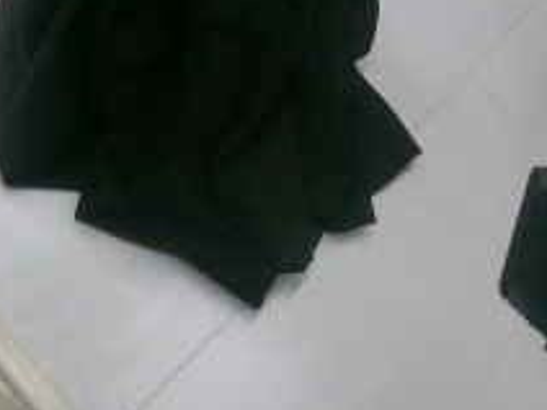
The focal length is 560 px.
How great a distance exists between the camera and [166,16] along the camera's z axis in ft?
0.661

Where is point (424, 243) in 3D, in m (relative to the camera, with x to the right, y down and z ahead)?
(0.067, 0.018, 0.266)

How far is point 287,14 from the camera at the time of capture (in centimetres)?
20.8

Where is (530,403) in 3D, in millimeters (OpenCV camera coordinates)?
(103, 82, 241)

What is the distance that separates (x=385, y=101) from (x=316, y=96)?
6.8 centimetres

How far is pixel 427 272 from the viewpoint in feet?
0.847

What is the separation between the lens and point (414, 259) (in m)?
0.260

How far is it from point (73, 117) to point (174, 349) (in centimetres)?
9.7

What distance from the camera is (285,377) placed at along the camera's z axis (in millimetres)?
208

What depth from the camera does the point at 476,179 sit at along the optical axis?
30.2cm

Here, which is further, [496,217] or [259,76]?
[496,217]

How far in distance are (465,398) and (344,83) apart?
13.7 cm

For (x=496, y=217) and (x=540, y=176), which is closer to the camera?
(x=540, y=176)

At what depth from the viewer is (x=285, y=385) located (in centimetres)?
20.6

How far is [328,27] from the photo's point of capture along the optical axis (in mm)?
236

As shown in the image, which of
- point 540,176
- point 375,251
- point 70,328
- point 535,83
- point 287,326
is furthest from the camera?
point 535,83

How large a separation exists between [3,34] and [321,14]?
131mm

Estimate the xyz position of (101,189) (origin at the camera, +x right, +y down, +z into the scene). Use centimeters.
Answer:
(-6.7, -0.6, 21.1)

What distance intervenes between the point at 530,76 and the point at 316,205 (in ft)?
0.666

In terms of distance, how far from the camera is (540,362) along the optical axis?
10.02 inches

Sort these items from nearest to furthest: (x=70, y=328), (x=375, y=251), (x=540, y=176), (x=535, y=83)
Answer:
(x=540, y=176) < (x=70, y=328) < (x=375, y=251) < (x=535, y=83)

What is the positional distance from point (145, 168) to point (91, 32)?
5.4 cm
